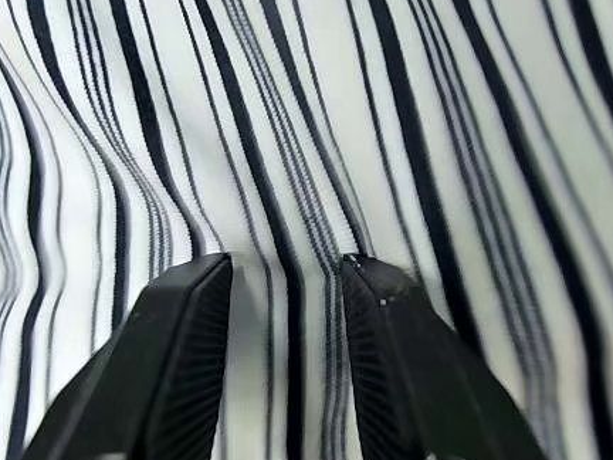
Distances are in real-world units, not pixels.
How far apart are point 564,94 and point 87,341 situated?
4.79 inches

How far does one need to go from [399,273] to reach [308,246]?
0.030m

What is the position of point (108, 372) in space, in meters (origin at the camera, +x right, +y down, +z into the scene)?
(-0.028, 0.020, 0.060)

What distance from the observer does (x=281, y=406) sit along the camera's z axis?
0.100m

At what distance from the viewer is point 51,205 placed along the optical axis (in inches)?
4.55

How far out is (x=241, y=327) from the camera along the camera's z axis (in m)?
0.102

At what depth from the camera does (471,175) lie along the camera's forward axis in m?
0.092

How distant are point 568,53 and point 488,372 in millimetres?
68

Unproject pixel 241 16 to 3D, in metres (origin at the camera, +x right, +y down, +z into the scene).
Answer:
(-0.015, -0.050, 0.102)

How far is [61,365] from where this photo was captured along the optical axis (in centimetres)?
10.6

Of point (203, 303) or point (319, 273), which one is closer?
point (203, 303)

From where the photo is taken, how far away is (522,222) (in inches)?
3.53

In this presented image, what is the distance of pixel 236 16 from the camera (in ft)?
0.335

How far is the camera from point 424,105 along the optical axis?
9.5 centimetres

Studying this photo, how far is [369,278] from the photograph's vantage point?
0.076 metres

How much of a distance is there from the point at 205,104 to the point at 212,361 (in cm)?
6.1

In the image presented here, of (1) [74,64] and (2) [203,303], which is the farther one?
(1) [74,64]

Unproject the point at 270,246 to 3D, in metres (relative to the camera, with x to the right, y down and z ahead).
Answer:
(-0.009, 0.004, 0.103)

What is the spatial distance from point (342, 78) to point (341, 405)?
0.246 feet
